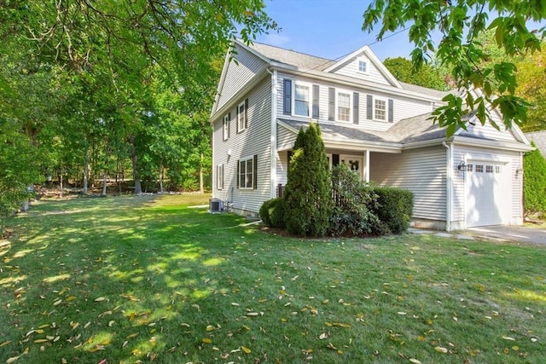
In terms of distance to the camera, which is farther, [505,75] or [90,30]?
[90,30]

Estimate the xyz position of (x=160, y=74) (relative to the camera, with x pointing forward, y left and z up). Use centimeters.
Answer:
(468, 179, 172)

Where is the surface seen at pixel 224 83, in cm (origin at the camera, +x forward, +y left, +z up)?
(1586, 261, 536)

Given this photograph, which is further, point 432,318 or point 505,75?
point 432,318

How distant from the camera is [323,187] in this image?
7.31 meters

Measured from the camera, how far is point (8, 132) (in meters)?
5.71

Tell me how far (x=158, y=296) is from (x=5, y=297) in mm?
1868

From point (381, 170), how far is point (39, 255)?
35.2ft

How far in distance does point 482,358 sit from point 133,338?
295 centimetres

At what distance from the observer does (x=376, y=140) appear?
10164mm

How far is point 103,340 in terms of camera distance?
2617mm

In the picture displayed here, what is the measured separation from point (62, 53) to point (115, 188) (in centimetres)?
2674

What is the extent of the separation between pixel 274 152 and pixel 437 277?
21.7ft

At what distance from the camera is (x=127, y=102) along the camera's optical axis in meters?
4.66

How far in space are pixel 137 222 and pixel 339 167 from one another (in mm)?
6735

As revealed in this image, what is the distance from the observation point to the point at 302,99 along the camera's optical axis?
1067 cm

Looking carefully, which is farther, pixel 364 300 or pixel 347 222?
pixel 347 222

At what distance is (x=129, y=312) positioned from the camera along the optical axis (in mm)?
3139

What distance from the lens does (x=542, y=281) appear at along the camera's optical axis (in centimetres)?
416

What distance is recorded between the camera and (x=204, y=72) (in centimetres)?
411

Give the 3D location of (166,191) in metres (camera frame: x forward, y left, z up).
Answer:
(28.39, 10.30, -0.91)

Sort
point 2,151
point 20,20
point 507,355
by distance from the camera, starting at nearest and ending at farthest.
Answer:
1. point 507,355
2. point 20,20
3. point 2,151

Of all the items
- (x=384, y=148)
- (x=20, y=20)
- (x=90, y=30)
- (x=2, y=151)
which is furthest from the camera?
(x=384, y=148)
